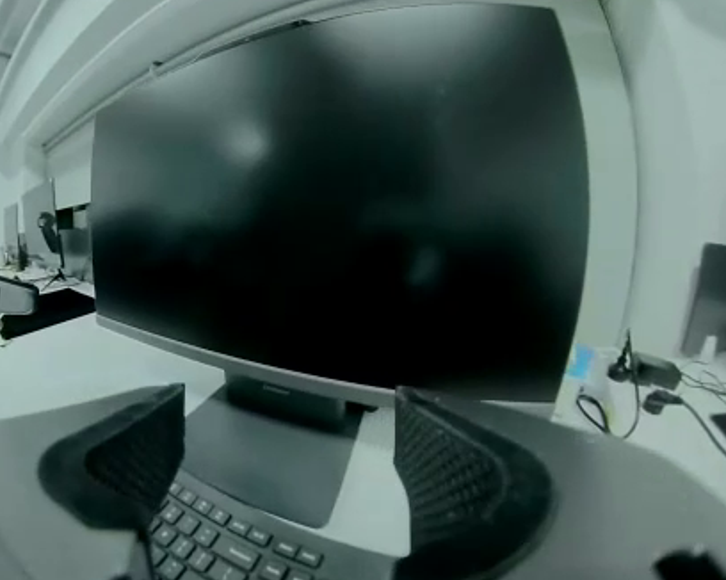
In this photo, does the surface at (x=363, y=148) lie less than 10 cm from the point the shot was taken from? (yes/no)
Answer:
no
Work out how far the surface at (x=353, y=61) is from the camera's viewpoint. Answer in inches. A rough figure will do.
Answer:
about 7 in
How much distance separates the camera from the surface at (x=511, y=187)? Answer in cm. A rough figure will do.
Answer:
about 18 cm
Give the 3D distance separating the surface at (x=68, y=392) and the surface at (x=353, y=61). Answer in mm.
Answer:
about 586 mm
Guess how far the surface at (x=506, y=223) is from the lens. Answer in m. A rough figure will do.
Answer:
about 0.19 m
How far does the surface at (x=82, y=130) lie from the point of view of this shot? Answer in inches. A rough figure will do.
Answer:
about 38 in
